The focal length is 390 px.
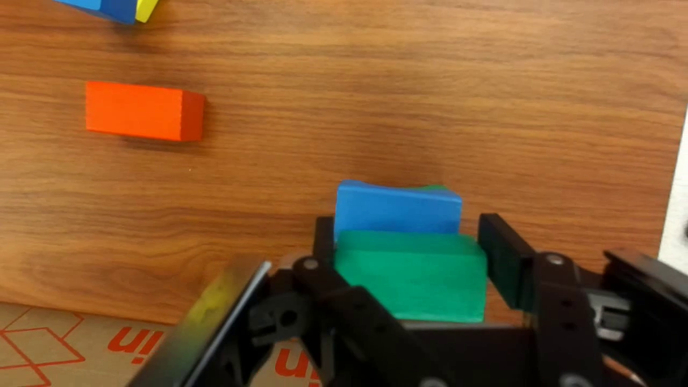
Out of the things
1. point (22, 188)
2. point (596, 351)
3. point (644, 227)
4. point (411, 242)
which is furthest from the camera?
point (22, 188)

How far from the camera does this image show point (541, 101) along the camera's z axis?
0.246m

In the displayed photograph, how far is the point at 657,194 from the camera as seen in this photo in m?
0.246

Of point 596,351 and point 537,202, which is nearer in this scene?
point 596,351

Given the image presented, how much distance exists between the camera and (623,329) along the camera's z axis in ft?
0.376

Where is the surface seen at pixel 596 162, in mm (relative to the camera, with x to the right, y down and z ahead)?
(157, -20, 247)

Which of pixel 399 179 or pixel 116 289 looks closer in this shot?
pixel 399 179

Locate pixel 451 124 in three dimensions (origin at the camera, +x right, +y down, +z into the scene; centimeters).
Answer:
(6.8, -4.5, 25.4)

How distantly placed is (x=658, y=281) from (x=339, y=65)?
0.665 ft

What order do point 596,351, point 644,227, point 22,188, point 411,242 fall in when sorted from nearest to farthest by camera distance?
point 596,351 < point 411,242 < point 644,227 < point 22,188

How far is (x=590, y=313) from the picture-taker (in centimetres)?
9.1

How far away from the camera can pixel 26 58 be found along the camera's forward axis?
27.1 cm

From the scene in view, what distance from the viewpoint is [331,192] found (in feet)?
0.877

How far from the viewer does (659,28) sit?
232 mm

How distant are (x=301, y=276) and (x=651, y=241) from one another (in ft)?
0.814

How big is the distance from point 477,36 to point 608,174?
0.392 feet

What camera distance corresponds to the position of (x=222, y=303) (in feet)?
0.332

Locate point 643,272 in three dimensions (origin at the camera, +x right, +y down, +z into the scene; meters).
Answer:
(0.084, 0.022, 0.112)

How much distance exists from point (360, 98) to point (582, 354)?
0.207 meters

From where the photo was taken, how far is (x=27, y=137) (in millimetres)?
278

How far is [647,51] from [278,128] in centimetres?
22.9

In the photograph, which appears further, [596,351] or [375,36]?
[375,36]

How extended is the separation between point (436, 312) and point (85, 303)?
0.272m
